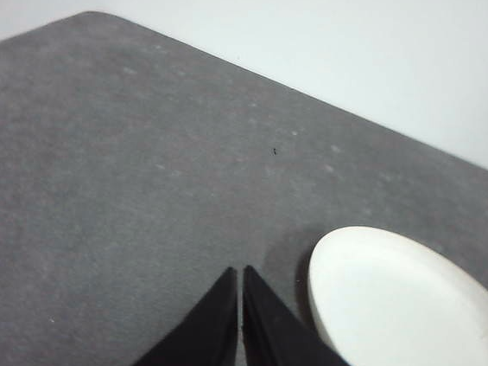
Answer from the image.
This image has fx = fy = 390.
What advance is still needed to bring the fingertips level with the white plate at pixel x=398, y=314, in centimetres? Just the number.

15.8

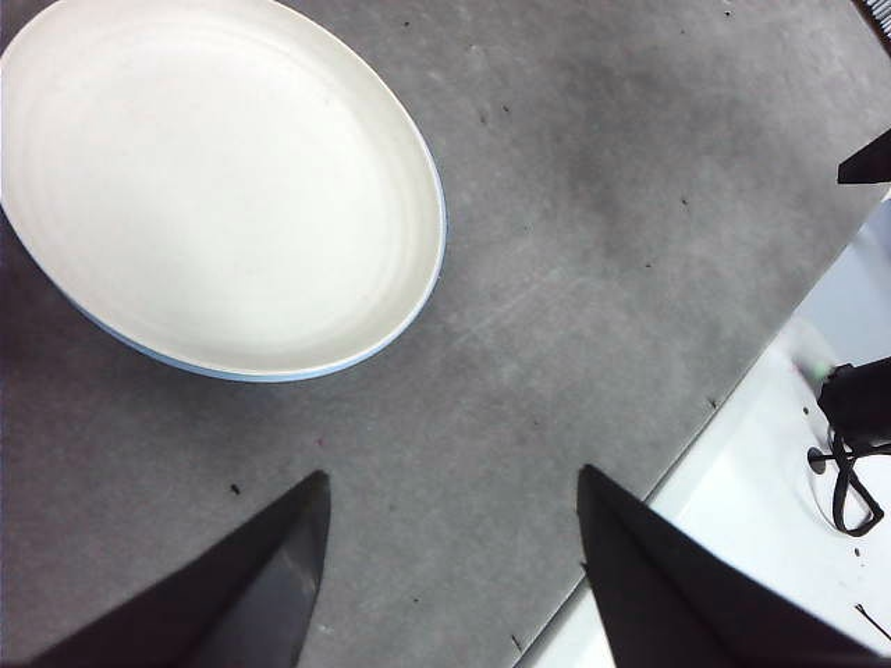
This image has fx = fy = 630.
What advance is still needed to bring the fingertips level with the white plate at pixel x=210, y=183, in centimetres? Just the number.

21.2

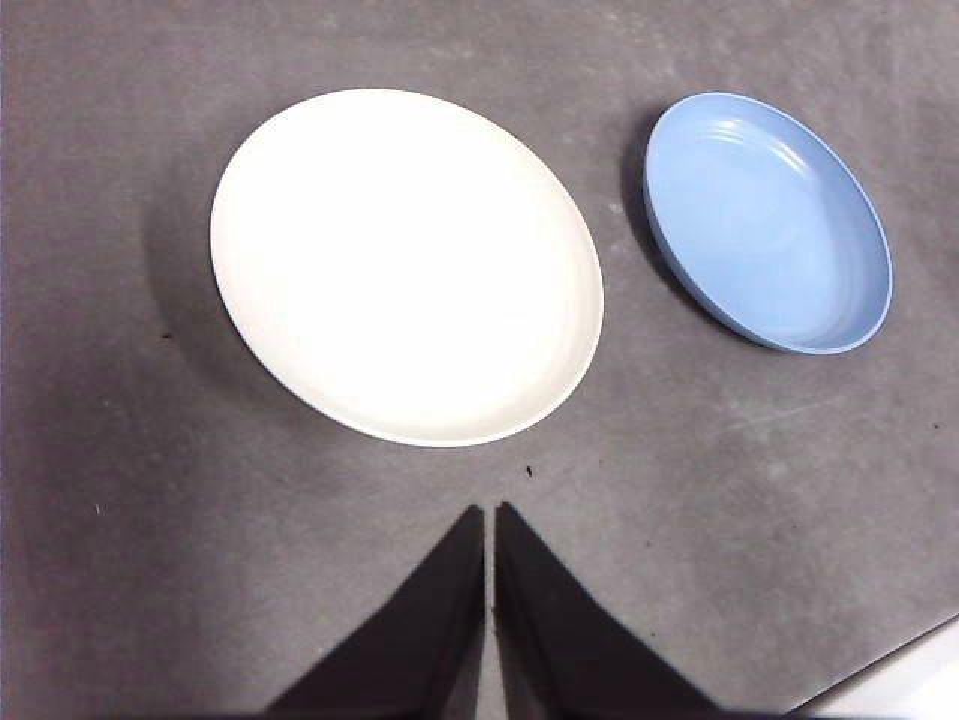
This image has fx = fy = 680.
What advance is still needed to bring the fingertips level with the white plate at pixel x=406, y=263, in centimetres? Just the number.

25.9

